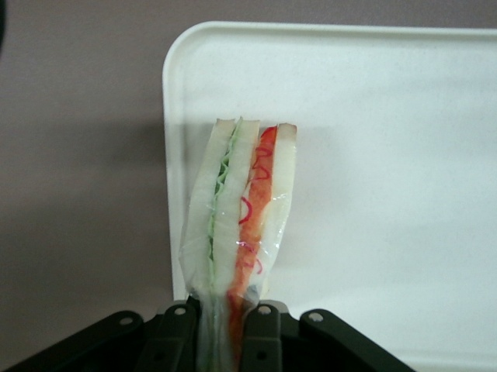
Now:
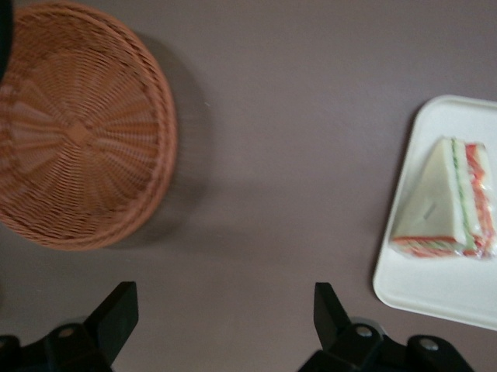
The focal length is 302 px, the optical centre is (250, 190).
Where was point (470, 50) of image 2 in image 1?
out of view
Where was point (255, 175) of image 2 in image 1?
out of view
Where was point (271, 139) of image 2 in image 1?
out of view
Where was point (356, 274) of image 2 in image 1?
hidden
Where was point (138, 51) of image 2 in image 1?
out of view
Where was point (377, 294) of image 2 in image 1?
hidden
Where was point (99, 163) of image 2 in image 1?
out of view
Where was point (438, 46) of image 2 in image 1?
out of view
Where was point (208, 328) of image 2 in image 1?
out of view
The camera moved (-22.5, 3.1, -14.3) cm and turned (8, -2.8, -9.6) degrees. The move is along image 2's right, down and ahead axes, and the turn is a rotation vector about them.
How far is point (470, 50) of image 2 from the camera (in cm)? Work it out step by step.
In image 1: out of view, so can't triangulate
Depth ~ 33.9 cm
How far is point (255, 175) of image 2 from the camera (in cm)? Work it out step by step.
In image 1: out of view, so can't triangulate
Depth ~ 38.9 cm
